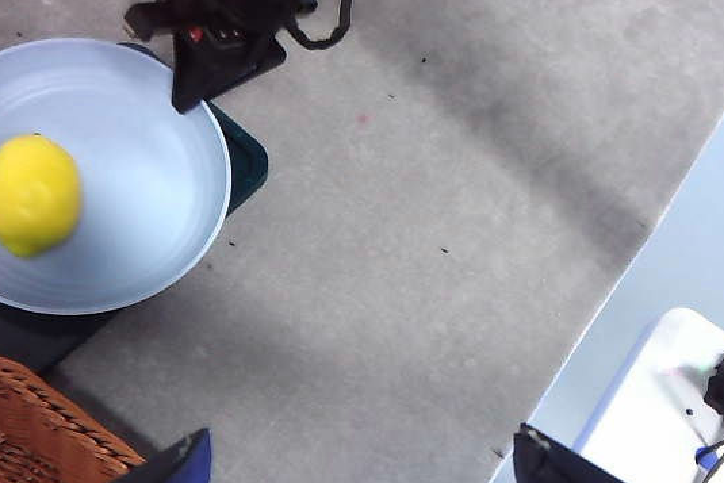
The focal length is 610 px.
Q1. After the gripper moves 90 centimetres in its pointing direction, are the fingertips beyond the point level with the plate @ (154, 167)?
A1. Yep

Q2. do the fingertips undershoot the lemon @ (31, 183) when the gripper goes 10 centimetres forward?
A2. Yep

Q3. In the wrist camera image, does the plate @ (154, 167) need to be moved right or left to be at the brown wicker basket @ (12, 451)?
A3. left

